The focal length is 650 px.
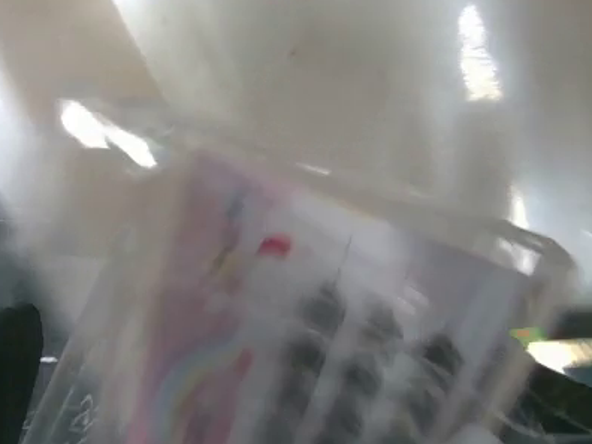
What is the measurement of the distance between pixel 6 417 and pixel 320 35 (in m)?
0.175

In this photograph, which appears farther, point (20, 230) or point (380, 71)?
point (20, 230)

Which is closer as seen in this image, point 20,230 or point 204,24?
point 204,24

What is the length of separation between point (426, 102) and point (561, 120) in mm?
48

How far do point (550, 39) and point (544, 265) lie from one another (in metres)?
0.082

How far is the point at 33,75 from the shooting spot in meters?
0.258

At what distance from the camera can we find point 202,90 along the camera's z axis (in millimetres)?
252

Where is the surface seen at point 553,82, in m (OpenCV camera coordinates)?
(0.092, -0.050, 0.238)

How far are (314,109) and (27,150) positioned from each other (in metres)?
0.121

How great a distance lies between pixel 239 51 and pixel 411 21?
0.210ft

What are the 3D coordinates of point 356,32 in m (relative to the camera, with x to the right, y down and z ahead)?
(0.022, -0.069, 0.241)

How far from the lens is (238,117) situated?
25.3cm

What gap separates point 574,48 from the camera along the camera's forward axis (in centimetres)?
23.5

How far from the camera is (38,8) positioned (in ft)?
0.827

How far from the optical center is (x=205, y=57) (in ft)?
0.819

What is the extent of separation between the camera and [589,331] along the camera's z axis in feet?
0.741

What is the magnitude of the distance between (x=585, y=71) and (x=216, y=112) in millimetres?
135

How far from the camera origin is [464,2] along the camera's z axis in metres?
0.234

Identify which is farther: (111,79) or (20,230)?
(20,230)

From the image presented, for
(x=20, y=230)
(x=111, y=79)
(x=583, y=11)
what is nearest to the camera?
(x=583, y=11)

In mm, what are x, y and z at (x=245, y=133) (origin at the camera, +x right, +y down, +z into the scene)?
(-20, -34, 255)

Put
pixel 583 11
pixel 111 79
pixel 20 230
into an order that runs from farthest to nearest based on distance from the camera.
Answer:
1. pixel 20 230
2. pixel 111 79
3. pixel 583 11

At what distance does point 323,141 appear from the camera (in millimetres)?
252
